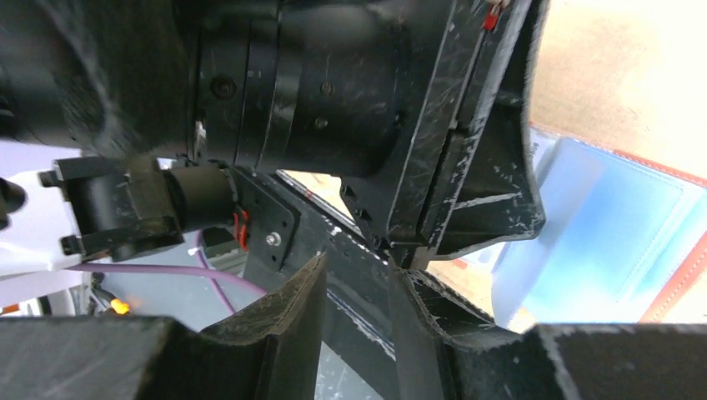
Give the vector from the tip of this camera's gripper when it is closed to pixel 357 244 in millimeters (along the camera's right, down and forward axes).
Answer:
(-1, 6, 149)

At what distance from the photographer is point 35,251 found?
9.16 inches

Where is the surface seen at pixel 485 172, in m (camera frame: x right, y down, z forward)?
(0.050, -0.013, 0.145)

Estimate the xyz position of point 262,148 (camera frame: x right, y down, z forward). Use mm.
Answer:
(-28, -16, 104)

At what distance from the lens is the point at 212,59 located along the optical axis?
0.290 ft

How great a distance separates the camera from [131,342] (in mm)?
32

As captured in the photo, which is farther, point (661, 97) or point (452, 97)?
point (661, 97)

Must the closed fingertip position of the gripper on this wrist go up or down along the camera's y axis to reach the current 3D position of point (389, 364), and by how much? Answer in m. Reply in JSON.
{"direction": "down", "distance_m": 0.104}

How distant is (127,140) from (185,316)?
472 mm

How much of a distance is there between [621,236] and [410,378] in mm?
174

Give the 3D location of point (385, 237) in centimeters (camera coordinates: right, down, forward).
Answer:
(0.8, 1.1, 11.8)

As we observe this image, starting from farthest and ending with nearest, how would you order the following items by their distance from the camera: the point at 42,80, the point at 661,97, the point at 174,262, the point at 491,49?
the point at 174,262 → the point at 661,97 → the point at 491,49 → the point at 42,80

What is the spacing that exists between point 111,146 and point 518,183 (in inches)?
5.69

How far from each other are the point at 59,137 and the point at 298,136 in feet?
0.193

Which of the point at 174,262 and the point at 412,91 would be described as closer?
the point at 412,91

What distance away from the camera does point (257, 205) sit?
0.353m

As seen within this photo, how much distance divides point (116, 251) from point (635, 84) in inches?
13.48

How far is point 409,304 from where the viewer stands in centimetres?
9.1

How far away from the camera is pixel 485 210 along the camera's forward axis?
0.511 feet

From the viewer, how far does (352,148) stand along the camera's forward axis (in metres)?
0.111

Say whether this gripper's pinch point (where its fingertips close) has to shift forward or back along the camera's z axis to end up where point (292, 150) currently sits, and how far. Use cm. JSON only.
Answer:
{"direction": "back", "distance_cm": 4.2}

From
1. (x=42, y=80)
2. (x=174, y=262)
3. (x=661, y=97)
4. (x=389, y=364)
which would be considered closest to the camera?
(x=42, y=80)

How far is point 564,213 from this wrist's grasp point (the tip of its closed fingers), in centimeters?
13.0

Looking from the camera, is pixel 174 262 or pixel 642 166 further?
pixel 174 262

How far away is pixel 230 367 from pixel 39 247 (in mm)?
272

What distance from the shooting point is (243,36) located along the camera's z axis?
0.090 metres

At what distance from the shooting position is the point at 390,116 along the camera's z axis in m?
0.107
